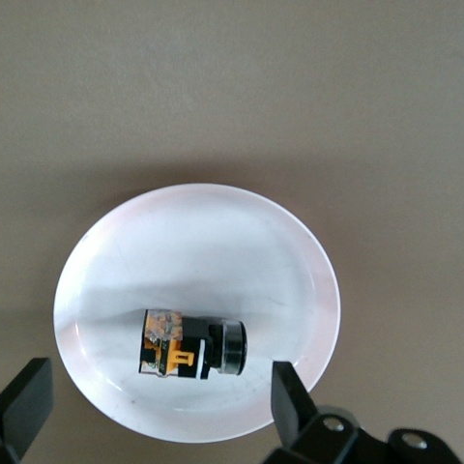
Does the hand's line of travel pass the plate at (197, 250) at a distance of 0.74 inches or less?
No.
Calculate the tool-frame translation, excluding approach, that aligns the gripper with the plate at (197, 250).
Right by 0.7 inches, up by 1.5 inches.
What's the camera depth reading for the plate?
9.7 inches.
